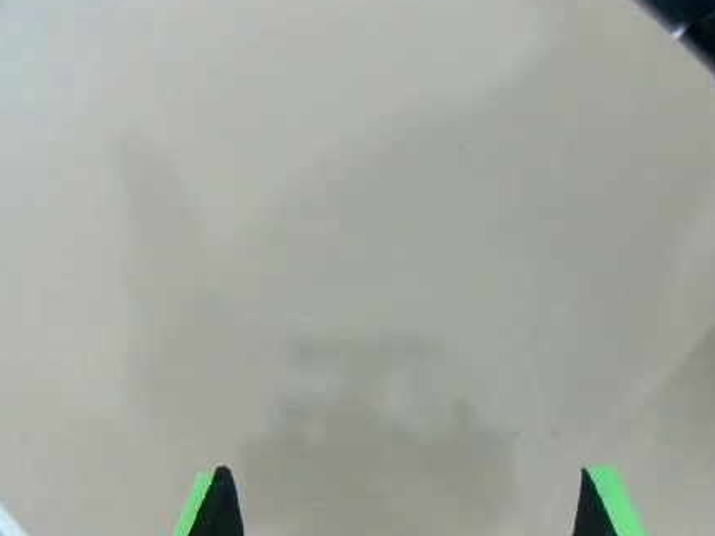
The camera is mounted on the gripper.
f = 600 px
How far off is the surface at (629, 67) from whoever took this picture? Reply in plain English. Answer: Depth: 40.6 cm.
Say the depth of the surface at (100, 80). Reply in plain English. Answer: It's roughly 39.5 cm from the lens.
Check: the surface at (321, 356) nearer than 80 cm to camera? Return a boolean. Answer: true
